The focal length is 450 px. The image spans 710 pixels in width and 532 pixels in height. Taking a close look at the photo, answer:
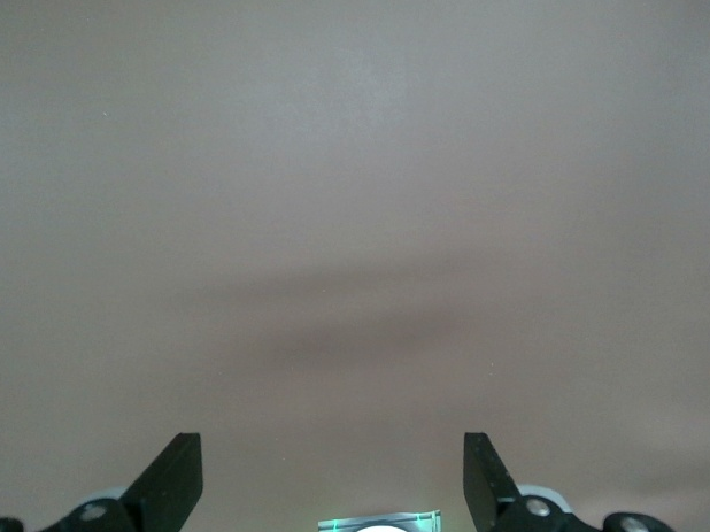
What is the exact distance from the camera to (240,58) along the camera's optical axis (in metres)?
0.55

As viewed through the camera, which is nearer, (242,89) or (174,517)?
(174,517)

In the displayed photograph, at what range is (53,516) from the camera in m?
0.68

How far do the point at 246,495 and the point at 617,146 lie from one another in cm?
73.6

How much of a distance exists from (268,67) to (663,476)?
84.6 cm

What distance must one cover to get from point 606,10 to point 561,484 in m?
0.68

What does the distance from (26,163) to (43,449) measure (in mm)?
416

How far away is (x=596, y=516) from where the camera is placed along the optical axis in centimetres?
70.6

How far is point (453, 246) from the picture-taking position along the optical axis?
23.90 inches

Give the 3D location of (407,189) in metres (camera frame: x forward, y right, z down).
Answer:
(0.589, 0.069, -0.102)

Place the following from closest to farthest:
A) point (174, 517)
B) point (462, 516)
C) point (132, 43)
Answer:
point (174, 517), point (132, 43), point (462, 516)

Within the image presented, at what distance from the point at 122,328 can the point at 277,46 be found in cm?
43.0

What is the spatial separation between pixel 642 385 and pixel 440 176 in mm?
445

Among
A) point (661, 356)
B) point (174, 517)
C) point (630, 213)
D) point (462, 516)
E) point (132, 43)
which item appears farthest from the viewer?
point (462, 516)

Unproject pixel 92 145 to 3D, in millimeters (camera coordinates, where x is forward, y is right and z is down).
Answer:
(570, -334, -154)

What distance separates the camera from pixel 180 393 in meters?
0.65

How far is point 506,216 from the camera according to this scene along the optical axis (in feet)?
1.97

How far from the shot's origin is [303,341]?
63.2cm

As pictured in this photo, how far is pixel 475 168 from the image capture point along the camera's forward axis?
23.03 inches

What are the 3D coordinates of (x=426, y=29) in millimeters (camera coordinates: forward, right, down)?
(548, 89, -292)

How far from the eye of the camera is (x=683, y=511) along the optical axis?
2.320 ft

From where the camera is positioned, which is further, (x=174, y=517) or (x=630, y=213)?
(x=630, y=213)

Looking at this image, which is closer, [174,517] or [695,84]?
[174,517]
